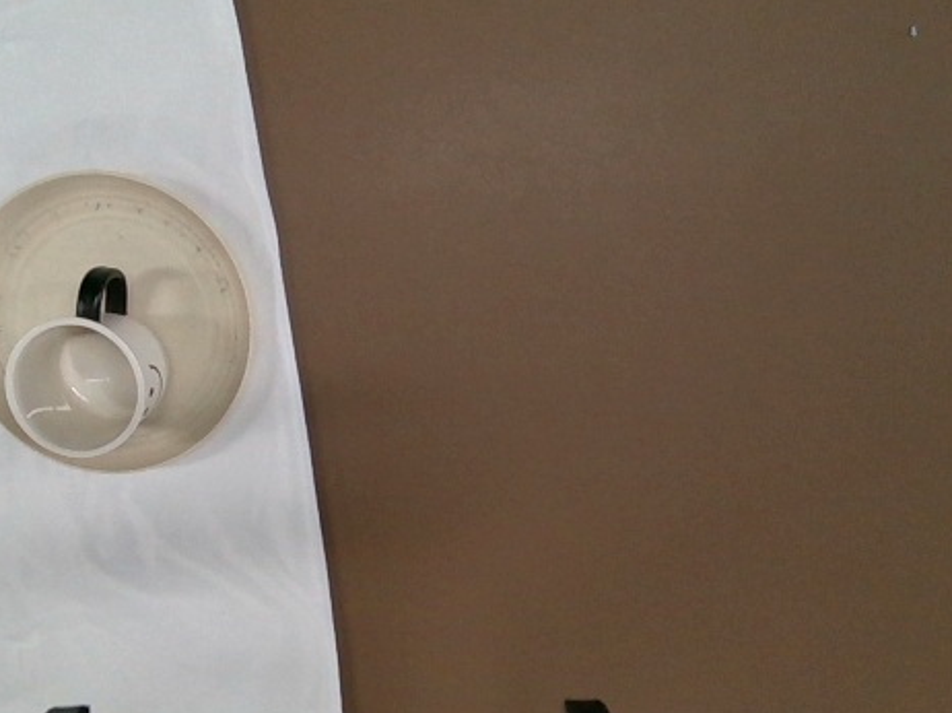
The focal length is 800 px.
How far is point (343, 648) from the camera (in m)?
0.68
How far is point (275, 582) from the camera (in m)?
0.66
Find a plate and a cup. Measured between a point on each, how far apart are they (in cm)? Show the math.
Plate: at (73, 223), depth ~ 59.6 cm
Cup: at (85, 374), depth ~ 62.0 cm
Offset across the image ~ 11.1 cm
Depth offset = 62.0 - 59.6 = 2.4 cm
Straight-line distance = sqrt(offset across the image**2 + depth offset**2) = sqrt(11.1**2 + 2.4**2) = 11.4 cm
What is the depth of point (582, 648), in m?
0.67
